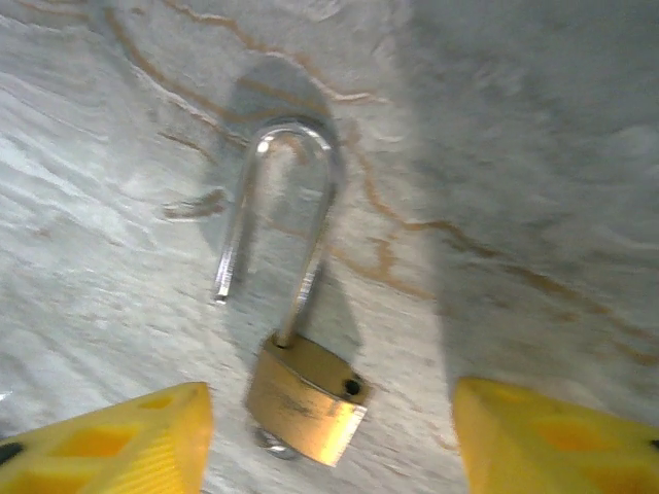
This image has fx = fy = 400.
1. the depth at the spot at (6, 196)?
14.5cm
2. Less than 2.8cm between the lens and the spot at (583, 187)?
Nope
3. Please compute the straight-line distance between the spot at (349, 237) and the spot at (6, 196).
13.6cm
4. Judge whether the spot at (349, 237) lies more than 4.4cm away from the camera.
Yep
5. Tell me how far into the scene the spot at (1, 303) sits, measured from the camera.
18.3cm
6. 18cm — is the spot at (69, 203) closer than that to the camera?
Yep
